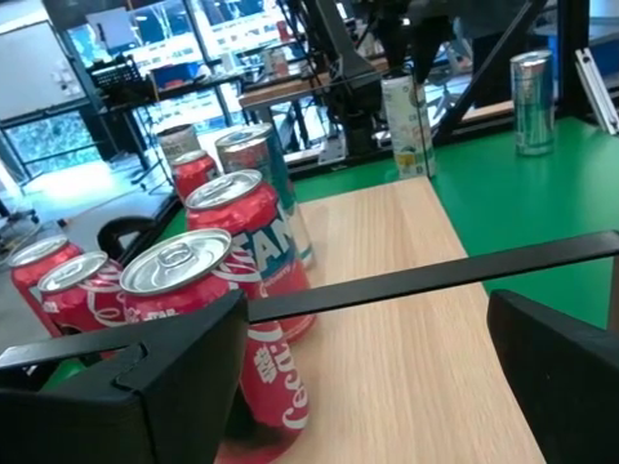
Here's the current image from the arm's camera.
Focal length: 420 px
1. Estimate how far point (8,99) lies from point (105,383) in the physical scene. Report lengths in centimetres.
approximately 458.2 centimeters
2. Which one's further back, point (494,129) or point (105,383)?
point (494,129)
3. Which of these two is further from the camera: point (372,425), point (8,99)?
point (8,99)
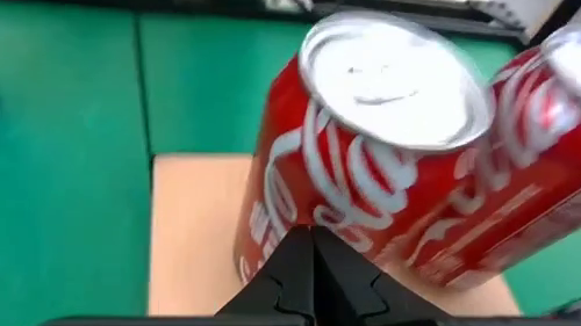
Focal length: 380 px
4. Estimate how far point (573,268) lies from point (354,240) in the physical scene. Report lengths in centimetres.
approximately 26.5 centimeters
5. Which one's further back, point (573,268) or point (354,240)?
point (573,268)
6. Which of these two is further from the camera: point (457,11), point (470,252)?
point (457,11)
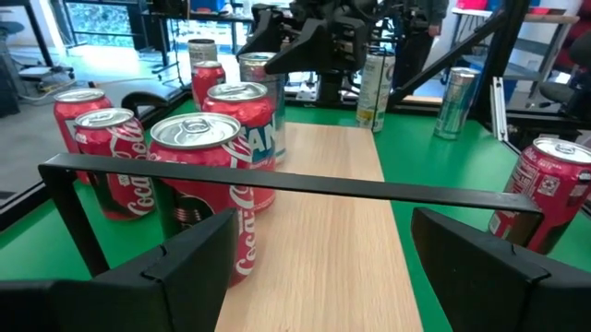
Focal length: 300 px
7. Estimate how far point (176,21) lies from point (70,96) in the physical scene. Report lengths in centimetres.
approximately 381.7 centimeters
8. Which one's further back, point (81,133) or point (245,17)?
point (245,17)
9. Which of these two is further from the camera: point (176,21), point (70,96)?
point (176,21)
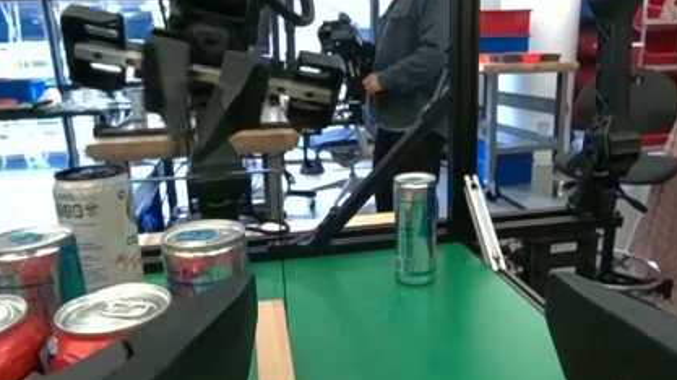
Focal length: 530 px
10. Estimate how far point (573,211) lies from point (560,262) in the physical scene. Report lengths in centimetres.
approximately 9.9 centimeters
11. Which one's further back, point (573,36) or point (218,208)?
point (573,36)
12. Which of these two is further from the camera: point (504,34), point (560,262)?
point (504,34)
